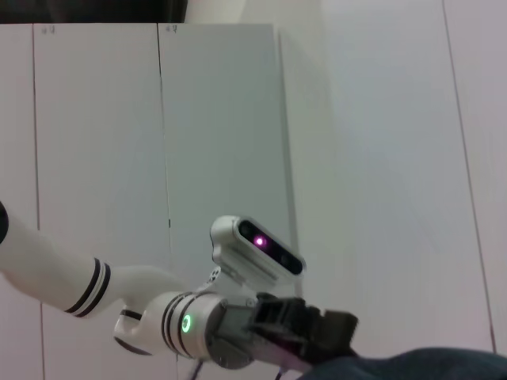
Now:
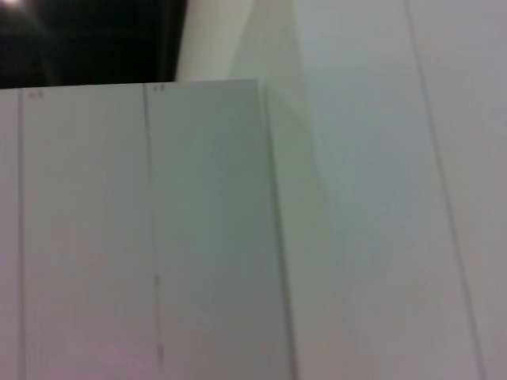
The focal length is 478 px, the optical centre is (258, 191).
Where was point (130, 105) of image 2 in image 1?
[142, 45]
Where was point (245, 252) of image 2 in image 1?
[253, 196]
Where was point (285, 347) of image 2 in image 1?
[287, 287]
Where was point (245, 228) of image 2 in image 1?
[254, 173]
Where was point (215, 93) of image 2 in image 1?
[228, 35]
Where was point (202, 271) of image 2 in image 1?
[210, 212]
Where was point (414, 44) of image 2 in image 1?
out of view
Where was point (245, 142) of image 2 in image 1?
[257, 87]
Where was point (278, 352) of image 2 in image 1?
[280, 292]
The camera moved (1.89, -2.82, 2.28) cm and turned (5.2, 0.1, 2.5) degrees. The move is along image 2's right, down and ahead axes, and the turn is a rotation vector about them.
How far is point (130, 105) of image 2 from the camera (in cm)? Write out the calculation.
In image 1: (142, 45)
Lens distortion: small
Corrected for the turn = (142, 45) rotated by (-5.2, -0.1, -2.5) degrees = (139, 96)
Shift in x = 139 − 130 = 9 px, too small to triangulate
Depth by eye ≈ 130.2 cm
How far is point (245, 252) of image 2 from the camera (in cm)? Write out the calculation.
In image 1: (253, 196)
Lens distortion: small
Corrected for the turn = (253, 196) rotated by (-5.2, -0.1, -2.5) degrees = (253, 240)
Shift in y = 240 − 252 = -12 px
Pixels from centre = 240 − 191 = 49 px
Depth = (focal length × move down − pixels from centre × move ahead) ÷ shift = (478 × (-2.82) − 49 × 2.28) ÷ (-12) = (-1347.96 − 111.72) ÷ (-12) = -1459.68 ÷ (-12) = 121.6 cm
